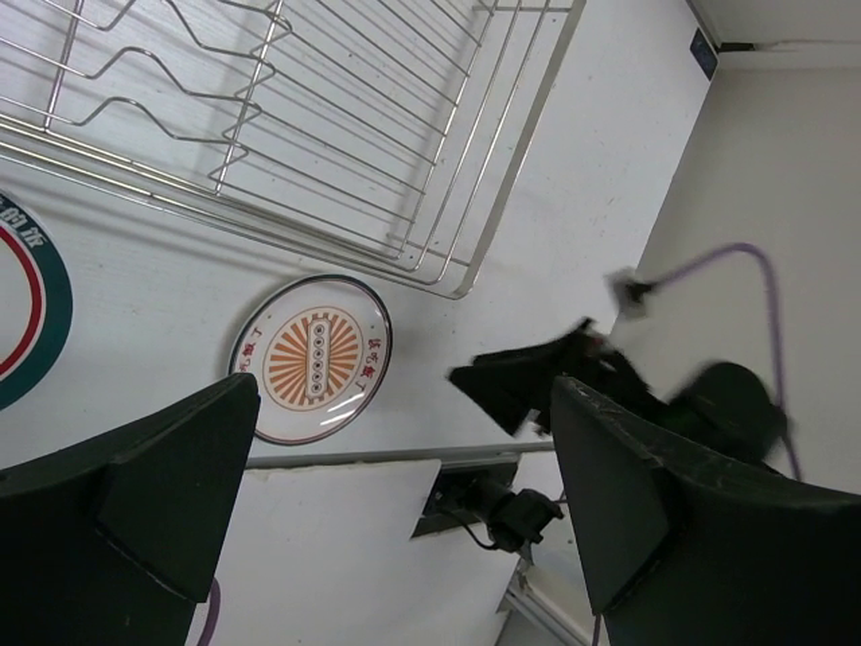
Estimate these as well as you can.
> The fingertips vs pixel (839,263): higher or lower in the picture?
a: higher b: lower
b
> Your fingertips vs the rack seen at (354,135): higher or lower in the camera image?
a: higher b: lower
b
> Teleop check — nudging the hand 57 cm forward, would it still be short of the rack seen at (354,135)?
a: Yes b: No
b
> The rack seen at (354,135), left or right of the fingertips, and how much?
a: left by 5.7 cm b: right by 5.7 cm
a
